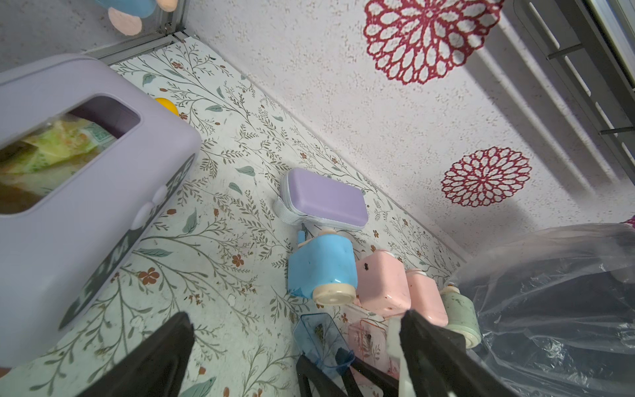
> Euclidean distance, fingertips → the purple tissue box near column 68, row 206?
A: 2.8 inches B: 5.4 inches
B
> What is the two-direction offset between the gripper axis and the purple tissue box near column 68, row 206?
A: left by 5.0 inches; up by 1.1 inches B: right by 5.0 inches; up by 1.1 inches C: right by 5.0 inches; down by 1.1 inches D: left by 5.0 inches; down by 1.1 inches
A
